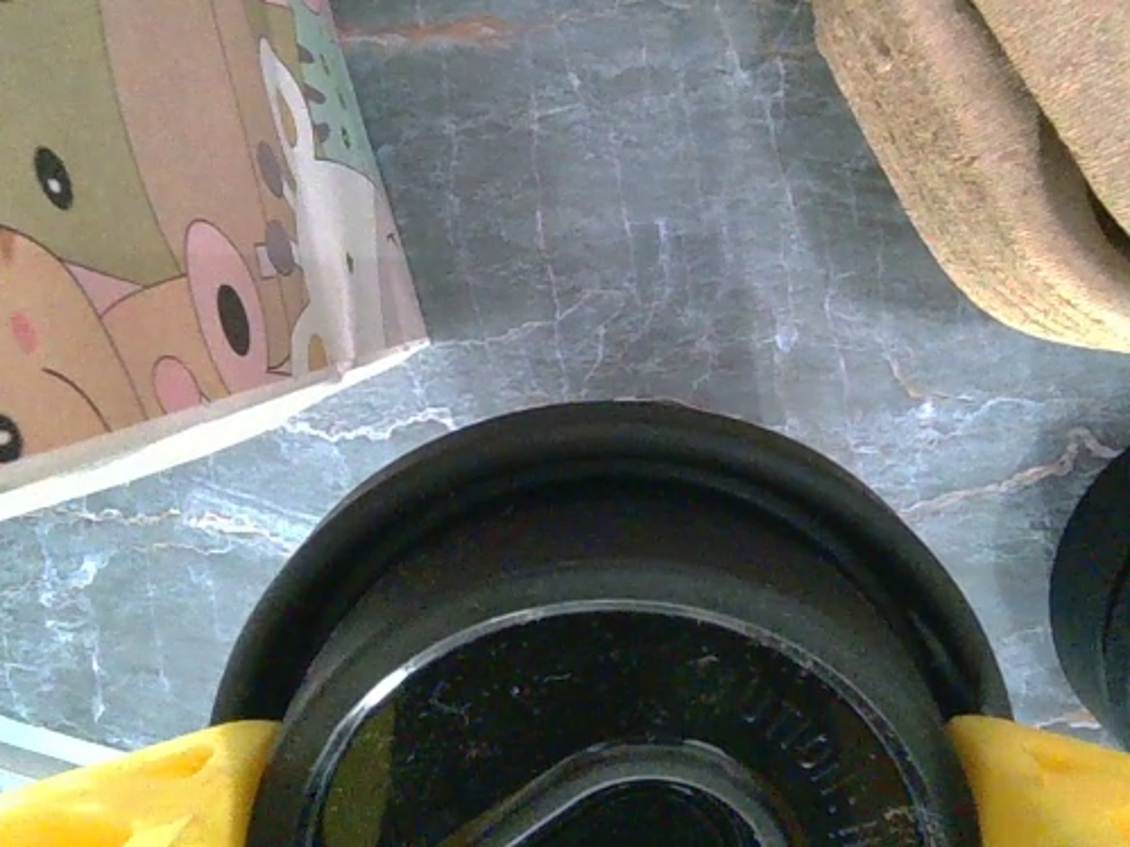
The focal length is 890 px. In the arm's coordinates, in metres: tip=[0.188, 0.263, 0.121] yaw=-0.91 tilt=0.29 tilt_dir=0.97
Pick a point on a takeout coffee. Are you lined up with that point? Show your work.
Takeout coffee: at (610, 642)
Where the gripper would land: (621, 760)
Offset right in the picture ≈ 0.000 m
Offset up in the picture ≈ 0.019 m
Picture right, in the arm's axes = (cos(yaw), sin(yaw)) = (cos(-0.91), sin(-0.91)) = (0.614, -0.790)
Picture up, in the arm's axes = (-sin(yaw), cos(yaw)) = (0.790, 0.614)
Move = offset right × picture right + offset up × picture up = 0.000 × (0.614, -0.790) + 0.019 × (0.790, 0.614) = (0.015, 0.012) m
Goal = tip + move = (0.188, 0.263) + (0.015, 0.012) = (0.203, 0.275) m
Distance to move = √(0.015² + 0.012²) = 0.019 m
Lined up (within 0.02 m)? 0.019 < 0.02, so yes
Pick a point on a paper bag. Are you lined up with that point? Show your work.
Paper bag: at (91, 164)
Where the gripper would land: (621, 760)
Offset right in the picture ≈ -0.051 m
Offset up in the picture ≈ 0.062 m
Picture right, in the arm's axes = (cos(yaw), sin(yaw)) = (cos(-0.91), sin(-0.91)) = (0.614, -0.790)
Picture up, in the arm's axes = (-sin(yaw), cos(yaw)) = (0.790, 0.614)
Move = offset right × picture right + offset up × picture up = -0.051 × (0.614, -0.790) + 0.062 × (0.790, 0.614) = (0.018, 0.078) m
Goal = tip + move = (0.188, 0.263) + (0.018, 0.078) = (0.206, 0.341) m
Distance to move = √(0.018² + 0.078²) = 0.080 m
Lined up (within 0.02 m)? 0.080 ≥ 0.02, so no
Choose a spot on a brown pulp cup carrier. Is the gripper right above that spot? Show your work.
Brown pulp cup carrier: at (1085, 96)
Where the gripper would land: (621, 760)
Offset right in the picture ≈ 0.051 m
Offset up in the picture ≈ 0.071 m
Picture right, in the arm's axes = (cos(yaw), sin(yaw)) = (cos(-0.91), sin(-0.91)) = (0.614, -0.790)
Picture up, in the arm's axes = (-sin(yaw), cos(yaw)) = (0.790, 0.614)
Move = offset right × picture right + offset up × picture up = 0.051 × (0.614, -0.790) + 0.071 × (0.790, 0.614) = (0.087, 0.003) m
Goal = tip + move = (0.188, 0.263) + (0.087, 0.003) = (0.275, 0.266) m
Distance to move = √(0.087² + 0.003²) = 0.087 m
Lined up (within 0.02 m)? 0.087 ≥ 0.02, so no
